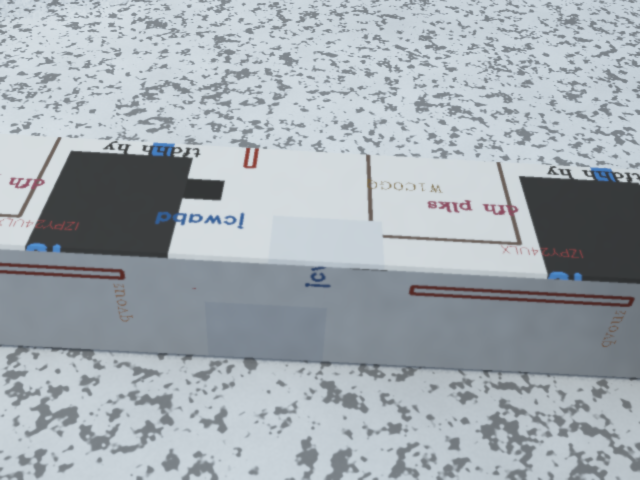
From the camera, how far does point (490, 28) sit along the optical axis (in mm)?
344

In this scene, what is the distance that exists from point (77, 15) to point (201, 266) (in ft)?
0.687

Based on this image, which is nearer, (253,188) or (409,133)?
(253,188)

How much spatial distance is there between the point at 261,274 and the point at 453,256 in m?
0.044

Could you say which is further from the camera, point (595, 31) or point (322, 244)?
point (595, 31)

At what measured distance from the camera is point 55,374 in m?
0.185

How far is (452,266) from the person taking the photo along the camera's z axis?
0.171m

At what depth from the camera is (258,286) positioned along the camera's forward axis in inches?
6.85

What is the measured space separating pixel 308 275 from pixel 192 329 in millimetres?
34

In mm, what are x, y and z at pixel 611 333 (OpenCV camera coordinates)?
(70, 23, 182)

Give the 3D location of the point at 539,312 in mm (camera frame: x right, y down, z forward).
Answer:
(52, 17, 178)

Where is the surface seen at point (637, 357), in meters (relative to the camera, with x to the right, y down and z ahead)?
(0.079, 0.029, 0.187)

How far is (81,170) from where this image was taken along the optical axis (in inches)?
7.50

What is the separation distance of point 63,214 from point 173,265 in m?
0.030

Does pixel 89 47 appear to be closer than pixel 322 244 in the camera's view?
No

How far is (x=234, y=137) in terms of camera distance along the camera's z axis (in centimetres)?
26.7

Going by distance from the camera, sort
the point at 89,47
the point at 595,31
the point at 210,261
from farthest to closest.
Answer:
the point at 595,31, the point at 89,47, the point at 210,261

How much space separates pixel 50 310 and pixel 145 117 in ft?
0.364

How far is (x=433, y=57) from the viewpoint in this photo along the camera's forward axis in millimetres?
320

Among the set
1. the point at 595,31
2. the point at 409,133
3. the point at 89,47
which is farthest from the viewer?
the point at 595,31

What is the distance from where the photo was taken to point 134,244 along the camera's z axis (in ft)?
0.560

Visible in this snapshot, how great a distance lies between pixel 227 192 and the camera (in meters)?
0.187

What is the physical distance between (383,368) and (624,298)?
0.197 ft
